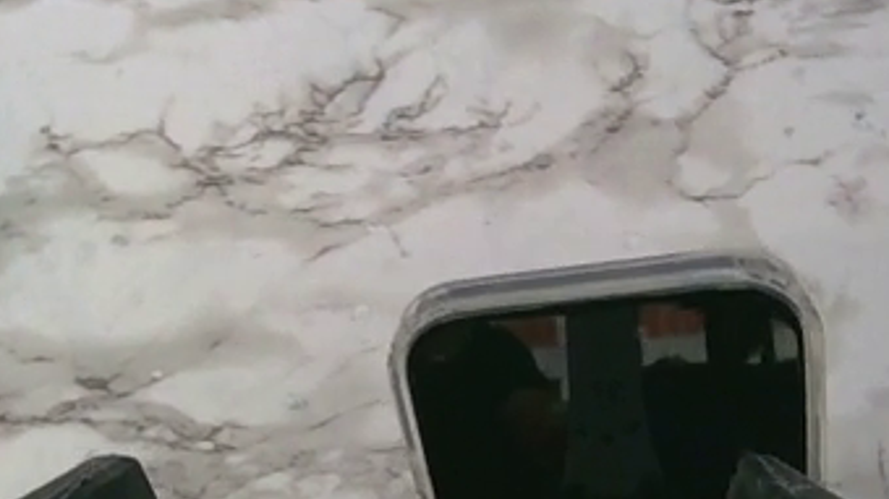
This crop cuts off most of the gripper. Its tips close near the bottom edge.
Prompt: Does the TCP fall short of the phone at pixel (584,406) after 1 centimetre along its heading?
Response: yep

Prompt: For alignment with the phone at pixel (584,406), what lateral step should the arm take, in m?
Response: Should be 0.026 metres to the right.

